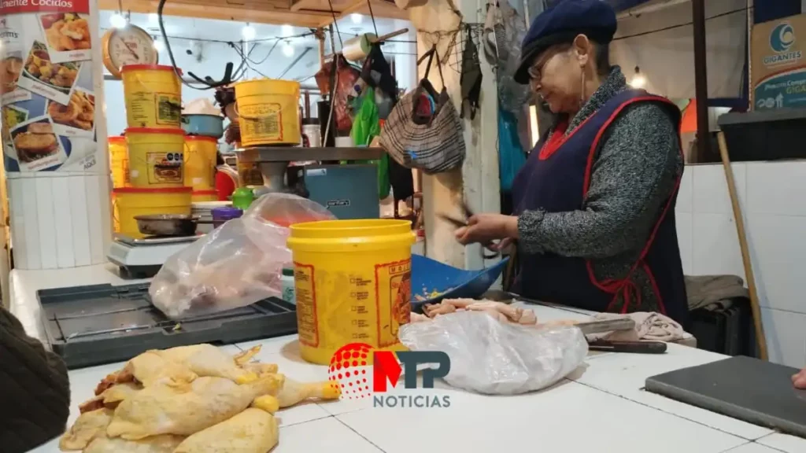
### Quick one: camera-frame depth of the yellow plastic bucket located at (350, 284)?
about 170.0 cm

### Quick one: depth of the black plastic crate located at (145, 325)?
about 191.4 cm

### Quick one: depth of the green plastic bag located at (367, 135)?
about 391.2 cm

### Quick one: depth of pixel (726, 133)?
about 313.1 cm

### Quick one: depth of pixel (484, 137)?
about 339.7 cm

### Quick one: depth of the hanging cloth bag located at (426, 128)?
about 330.5 cm

